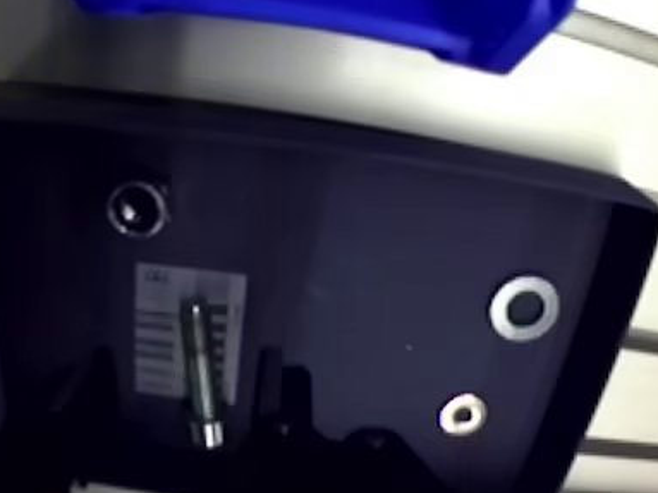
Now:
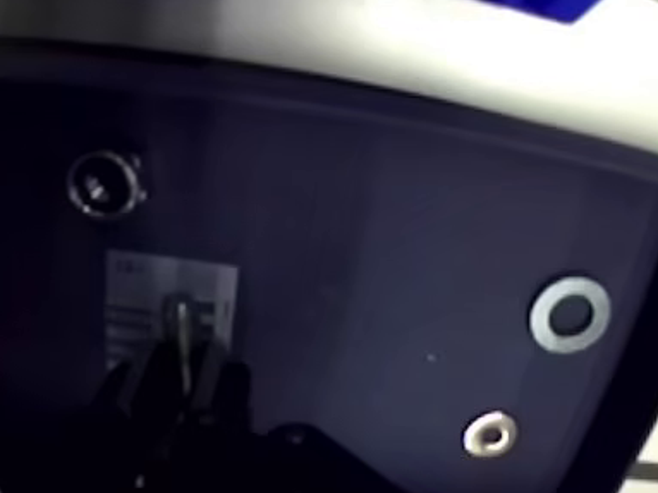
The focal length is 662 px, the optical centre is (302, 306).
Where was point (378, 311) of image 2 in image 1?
[363, 309]
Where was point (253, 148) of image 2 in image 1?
[258, 178]
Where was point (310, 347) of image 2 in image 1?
[307, 341]
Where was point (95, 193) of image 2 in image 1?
[128, 216]
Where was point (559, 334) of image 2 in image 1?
[516, 324]
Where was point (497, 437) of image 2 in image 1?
[468, 417]
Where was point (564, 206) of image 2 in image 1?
[514, 218]
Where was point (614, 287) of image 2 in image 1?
[561, 284]
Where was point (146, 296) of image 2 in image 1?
[169, 301]
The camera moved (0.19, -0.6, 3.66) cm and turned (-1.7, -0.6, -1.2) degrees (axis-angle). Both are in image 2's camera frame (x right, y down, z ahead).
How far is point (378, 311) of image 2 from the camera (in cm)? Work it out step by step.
Match in image 1: (363, 309)
Lens distortion: small
Corrected for the turn = (363, 309) rotated by (1.7, 0.6, 1.2) degrees = (370, 291)
Disparity in y = 291 - 311 = -20 px
Pixels from centre = 291 - 306 = -15 px
Depth = (focal length · move down - pixels from centre · move ahead) / disparity = (662 · (-0.6) - (-15) · 3.66) / (-20) = (-397.2 - (-54.9)) / (-20) = -342.3 / (-20) = 17.1 cm
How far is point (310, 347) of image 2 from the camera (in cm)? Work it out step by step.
Match in image 1: (307, 341)
Lens distortion: small
Corrected for the turn = (307, 341) rotated by (1.7, 0.6, 1.2) degrees = (313, 322)
Disparity in y = 322 - 347 = -25 px
Pixels from centre = 322 - 306 = 16 px
Depth = (focal length · move down - pixels from centre · move ahead) / disparity = (662 · (-0.6) - 16 · 3.66) / (-25) = (-397.2 - 58.56) / (-25) = -455.76 / (-25) = 18.2 cm
